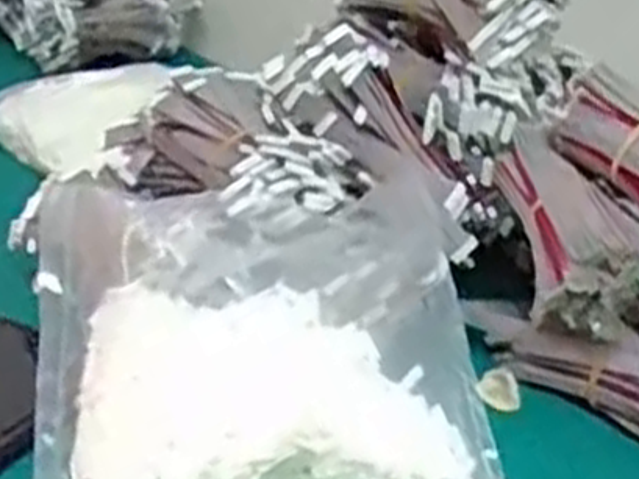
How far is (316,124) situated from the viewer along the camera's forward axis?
0.519 meters

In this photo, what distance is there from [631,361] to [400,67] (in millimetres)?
189

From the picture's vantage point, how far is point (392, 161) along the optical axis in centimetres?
52.4

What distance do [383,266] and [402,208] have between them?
0.088 ft

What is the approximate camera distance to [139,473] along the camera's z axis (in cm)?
42.0

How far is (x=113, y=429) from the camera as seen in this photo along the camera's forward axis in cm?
43.1

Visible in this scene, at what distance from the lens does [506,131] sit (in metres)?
0.541

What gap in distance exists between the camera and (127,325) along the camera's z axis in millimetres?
470

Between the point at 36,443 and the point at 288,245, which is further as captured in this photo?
the point at 288,245

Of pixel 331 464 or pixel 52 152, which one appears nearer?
pixel 331 464

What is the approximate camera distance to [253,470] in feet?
1.376

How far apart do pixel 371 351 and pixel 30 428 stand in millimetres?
135

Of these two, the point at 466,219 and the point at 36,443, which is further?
the point at 466,219

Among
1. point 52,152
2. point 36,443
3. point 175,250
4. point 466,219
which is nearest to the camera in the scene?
point 36,443

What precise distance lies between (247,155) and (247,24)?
491 mm

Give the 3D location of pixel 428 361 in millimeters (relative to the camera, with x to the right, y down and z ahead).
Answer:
(43, 48, 471)

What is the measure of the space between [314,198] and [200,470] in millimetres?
140

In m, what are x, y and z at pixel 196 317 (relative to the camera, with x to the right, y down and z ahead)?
(-0.050, 0.032, 0.481)

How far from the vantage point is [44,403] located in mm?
438

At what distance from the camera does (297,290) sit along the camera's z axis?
49.5 centimetres

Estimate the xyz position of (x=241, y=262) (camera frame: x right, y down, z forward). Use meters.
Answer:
(-0.033, 0.010, 0.494)

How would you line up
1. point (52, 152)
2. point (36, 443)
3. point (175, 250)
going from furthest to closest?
1. point (52, 152)
2. point (175, 250)
3. point (36, 443)
